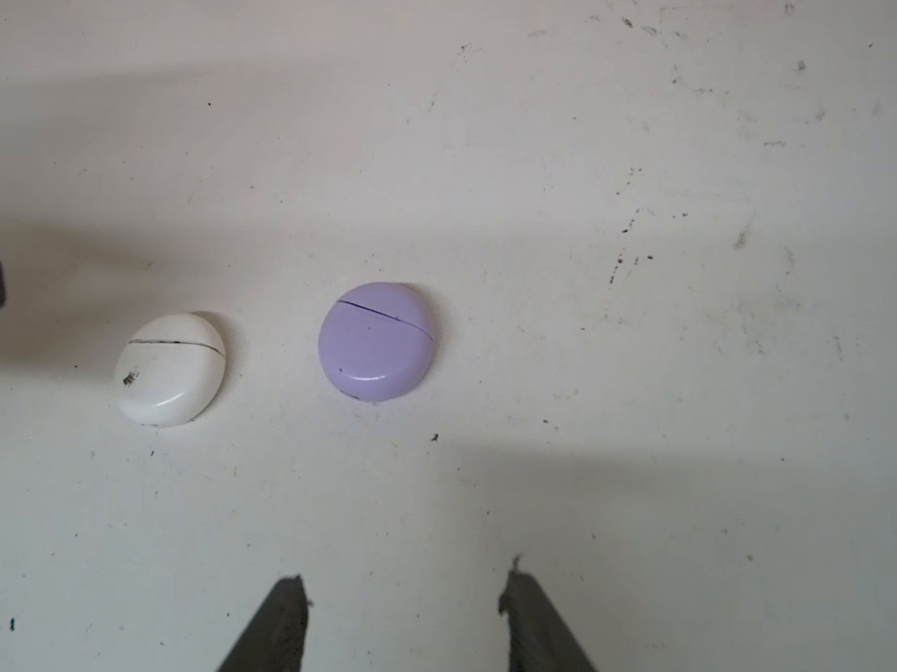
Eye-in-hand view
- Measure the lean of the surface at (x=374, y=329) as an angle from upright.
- 85 degrees
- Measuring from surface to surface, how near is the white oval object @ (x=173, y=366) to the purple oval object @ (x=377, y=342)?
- 1.9 inches
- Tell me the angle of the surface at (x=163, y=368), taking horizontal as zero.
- 6 degrees
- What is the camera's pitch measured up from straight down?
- 29 degrees
